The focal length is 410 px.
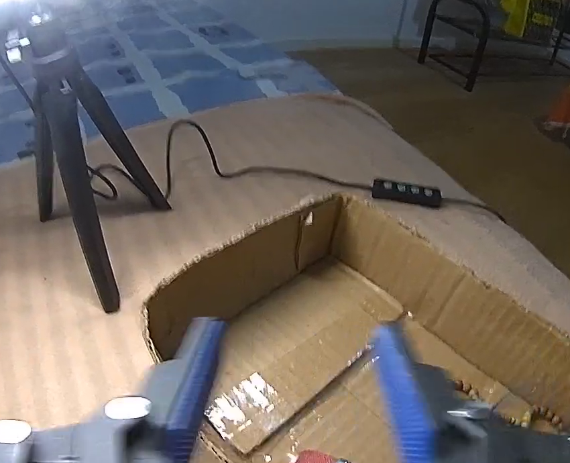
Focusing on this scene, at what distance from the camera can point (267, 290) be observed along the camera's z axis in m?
0.285

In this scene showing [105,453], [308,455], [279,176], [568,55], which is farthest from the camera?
[568,55]

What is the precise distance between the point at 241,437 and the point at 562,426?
0.210m

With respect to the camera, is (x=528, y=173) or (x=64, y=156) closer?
(x=64, y=156)

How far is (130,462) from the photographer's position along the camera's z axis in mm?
65

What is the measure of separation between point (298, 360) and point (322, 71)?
4.820ft

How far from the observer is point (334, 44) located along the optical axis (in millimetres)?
1766

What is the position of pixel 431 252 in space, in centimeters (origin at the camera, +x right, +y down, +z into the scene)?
(9.4, 1.4, 25.4)

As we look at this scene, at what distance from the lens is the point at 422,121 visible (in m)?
1.274

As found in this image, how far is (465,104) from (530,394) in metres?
1.465

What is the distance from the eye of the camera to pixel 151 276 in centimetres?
30.1

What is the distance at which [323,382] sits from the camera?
238 mm

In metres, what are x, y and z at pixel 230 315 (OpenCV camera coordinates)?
(-0.036, 0.055, 0.267)

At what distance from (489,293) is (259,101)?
0.398 meters

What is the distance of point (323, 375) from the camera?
24.2 cm

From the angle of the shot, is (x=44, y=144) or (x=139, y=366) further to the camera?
(x=44, y=144)

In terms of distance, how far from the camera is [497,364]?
0.238m

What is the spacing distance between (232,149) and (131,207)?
13.3cm

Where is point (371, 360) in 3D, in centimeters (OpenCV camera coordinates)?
(5.5, 8.3, 25.4)

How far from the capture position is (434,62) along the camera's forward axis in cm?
178.1

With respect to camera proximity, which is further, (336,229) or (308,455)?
(336,229)

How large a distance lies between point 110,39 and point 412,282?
806mm

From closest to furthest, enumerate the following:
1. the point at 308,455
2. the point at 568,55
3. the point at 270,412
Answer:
the point at 308,455 < the point at 270,412 < the point at 568,55
